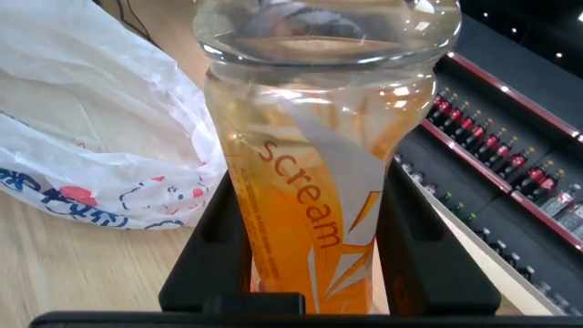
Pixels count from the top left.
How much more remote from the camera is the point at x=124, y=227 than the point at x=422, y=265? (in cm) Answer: 16.0 centimetres.
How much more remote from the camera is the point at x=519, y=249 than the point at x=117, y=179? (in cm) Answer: 132.4 centimetres.
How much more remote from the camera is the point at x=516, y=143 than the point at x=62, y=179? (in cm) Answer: 132.0 centimetres.
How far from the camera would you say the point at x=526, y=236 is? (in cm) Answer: 153.4 centimetres.
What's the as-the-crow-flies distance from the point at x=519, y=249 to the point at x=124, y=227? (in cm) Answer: 192.4 centimetres.
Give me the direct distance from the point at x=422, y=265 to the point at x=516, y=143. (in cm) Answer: 186.0 centimetres.
